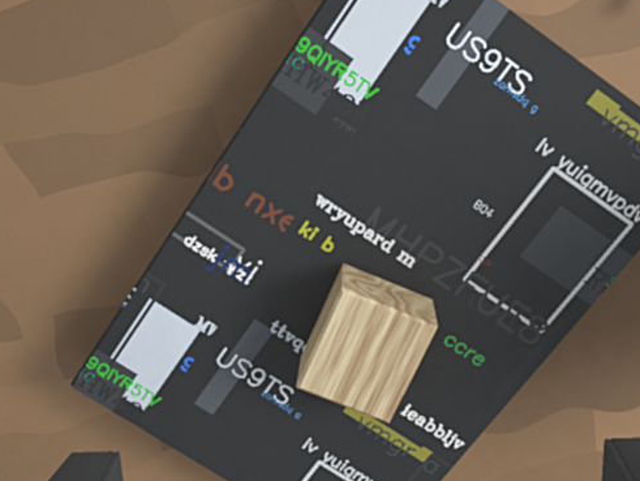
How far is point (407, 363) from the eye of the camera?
0.884 feet

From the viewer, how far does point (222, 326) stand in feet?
0.967

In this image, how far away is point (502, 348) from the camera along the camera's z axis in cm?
29.2

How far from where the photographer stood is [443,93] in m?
0.267

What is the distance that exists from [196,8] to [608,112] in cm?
13.3

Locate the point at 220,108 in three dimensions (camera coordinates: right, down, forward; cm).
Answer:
(-3.3, -4.4, 29.3)

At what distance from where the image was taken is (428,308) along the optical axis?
27.8cm

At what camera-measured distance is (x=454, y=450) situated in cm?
30.5

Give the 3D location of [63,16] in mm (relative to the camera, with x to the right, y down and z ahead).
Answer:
(-83, -73, 286)

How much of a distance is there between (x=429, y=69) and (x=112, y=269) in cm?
13.2

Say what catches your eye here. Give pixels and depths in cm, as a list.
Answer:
- block (366,343): 26.8 cm
- book (404,193): 27.8 cm

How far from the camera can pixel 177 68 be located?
29.0 cm

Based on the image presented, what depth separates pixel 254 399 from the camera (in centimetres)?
30.3
